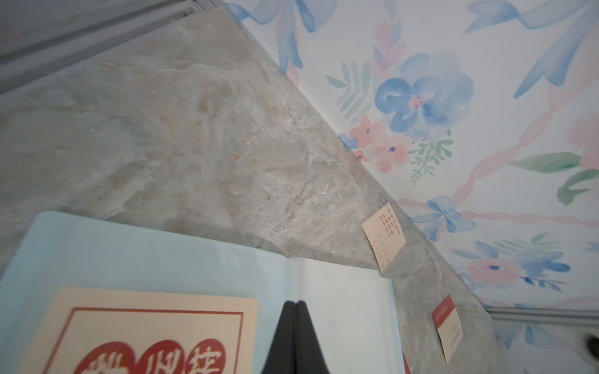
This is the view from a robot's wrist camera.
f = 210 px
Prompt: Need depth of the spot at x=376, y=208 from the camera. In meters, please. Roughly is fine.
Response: 0.45 meters.

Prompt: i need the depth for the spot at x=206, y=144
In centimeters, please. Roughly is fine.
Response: 25 centimeters.

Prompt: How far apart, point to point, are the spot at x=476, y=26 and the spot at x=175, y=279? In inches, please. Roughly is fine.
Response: 19 inches.

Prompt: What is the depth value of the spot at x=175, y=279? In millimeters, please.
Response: 189 millimeters.

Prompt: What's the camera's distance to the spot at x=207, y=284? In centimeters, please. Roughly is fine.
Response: 20 centimeters.

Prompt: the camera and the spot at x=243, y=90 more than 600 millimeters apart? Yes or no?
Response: No.

